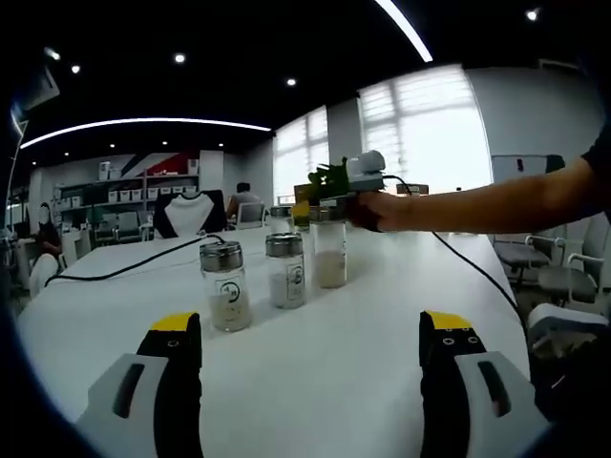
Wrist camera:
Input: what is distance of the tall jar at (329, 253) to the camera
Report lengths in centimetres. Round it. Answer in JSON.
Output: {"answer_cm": 28}
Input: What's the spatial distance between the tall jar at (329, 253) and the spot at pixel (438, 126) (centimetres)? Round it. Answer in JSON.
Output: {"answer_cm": 249}
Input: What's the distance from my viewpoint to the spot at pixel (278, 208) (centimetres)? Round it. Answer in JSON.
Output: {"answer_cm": 44}
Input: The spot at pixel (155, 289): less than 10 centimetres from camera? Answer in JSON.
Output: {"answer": false}
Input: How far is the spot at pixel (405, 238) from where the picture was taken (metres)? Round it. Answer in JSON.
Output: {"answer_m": 0.69}
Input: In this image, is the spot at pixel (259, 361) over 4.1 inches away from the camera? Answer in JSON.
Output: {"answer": true}
